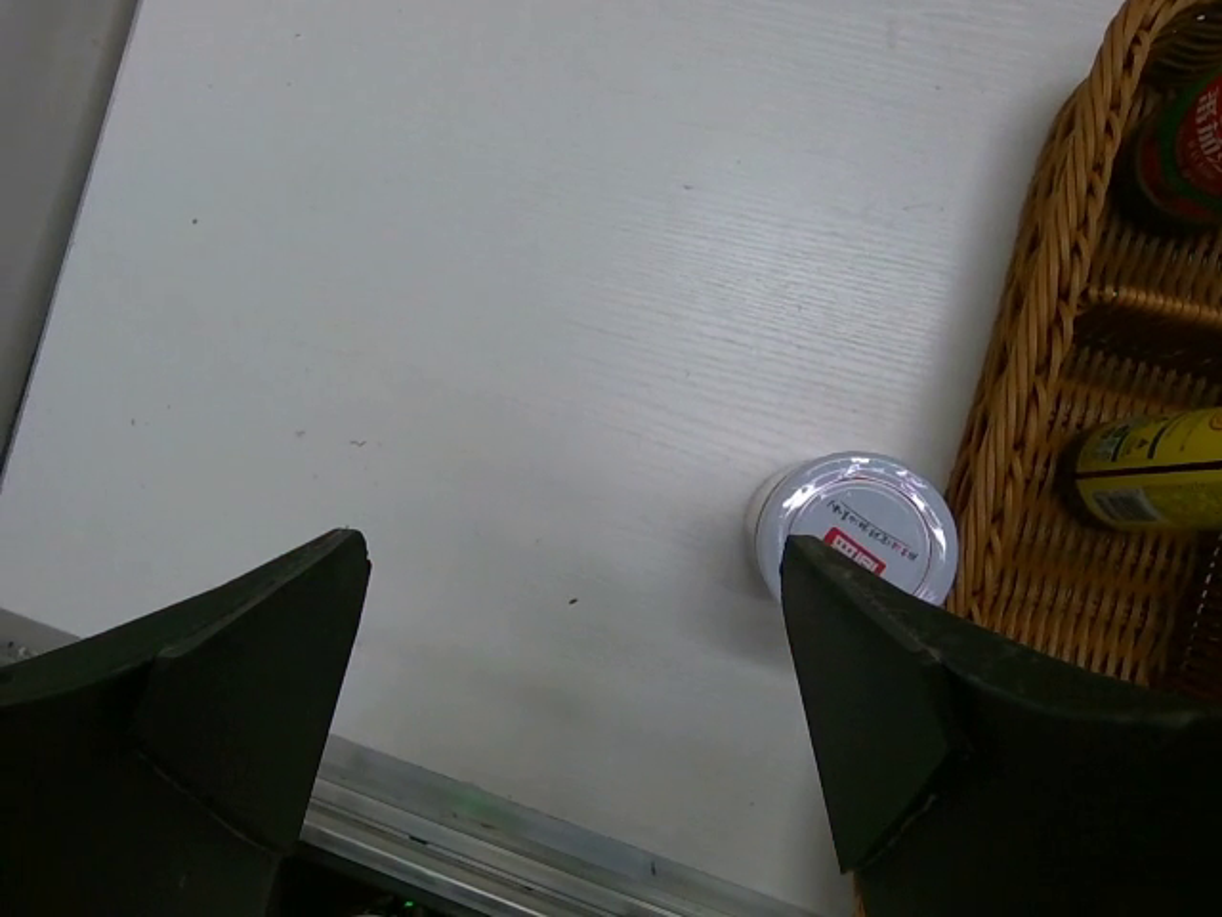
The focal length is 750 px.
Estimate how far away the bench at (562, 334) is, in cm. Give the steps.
Actual size ≈ 44.6 cm
Opposite edges: (88, 192), (951, 452)
Size in the image = √((951 - 88)² + (452 - 192)²) = 901 px
Depth = focal length × actual size / size in the image = 750 × 44.6 / 901 = 37.1 cm
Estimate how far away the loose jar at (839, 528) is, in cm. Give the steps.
Actual size ≈ 6.3 cm
Opposite edges: (749, 526), (955, 531)
Size in the image = √((955 - 749)² + (531 - 526)²) = 206 px
Depth = focal length × actual size / size in the image = 750 × 6.3 / 206 = 22.9 cm
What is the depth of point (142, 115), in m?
0.39
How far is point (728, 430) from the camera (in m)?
0.34
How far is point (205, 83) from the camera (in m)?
0.38
